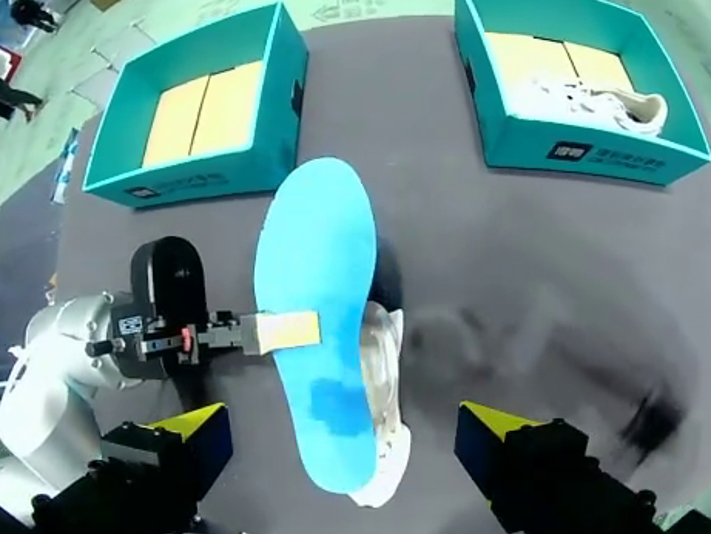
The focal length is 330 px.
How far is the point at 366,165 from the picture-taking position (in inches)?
18.50

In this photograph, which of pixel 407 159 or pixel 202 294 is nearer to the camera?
pixel 202 294

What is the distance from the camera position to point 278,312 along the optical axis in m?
0.22

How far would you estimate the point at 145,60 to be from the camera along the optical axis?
18.18 inches

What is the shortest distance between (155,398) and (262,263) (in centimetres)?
48.1

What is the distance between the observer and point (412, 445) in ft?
1.33

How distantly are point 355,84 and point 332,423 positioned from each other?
506 millimetres

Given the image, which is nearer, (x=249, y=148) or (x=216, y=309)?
(x=249, y=148)

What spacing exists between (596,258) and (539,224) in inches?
4.18

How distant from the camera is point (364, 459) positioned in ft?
0.68

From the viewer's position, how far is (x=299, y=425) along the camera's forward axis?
215 mm

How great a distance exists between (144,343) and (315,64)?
0.55m

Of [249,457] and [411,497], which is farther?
[249,457]

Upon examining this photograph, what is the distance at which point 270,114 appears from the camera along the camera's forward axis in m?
0.39

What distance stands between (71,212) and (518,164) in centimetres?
101.1

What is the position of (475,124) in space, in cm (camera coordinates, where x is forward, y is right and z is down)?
(44.6, 18.4, -22.1)

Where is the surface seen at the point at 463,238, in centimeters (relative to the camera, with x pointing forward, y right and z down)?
(43.0, 14.7, -4.0)

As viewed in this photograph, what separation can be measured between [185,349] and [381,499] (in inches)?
12.70

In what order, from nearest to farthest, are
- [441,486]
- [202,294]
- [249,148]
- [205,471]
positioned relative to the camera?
[205,471], [202,294], [249,148], [441,486]

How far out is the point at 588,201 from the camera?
0.40m

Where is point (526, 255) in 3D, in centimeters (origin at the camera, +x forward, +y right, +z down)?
(40.9, 23.7, -1.9)

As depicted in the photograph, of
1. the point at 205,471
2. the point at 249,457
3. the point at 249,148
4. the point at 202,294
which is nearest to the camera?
the point at 205,471

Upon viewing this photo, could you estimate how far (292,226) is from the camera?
0.23 meters
